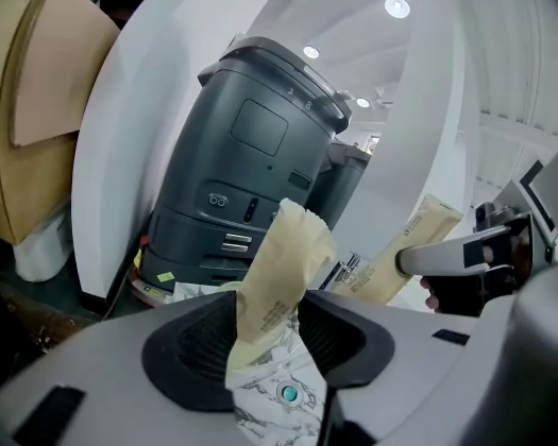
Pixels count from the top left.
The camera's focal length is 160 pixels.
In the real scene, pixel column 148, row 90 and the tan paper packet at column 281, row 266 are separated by 52 cm, point to point.
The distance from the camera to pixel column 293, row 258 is 9 cm.
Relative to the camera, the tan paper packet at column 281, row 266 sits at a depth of 10 cm.
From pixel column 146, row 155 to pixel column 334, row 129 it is 75 cm.
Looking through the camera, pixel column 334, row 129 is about 57 cm away.
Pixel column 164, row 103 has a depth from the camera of 41 cm.
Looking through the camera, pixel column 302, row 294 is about 10 cm away.
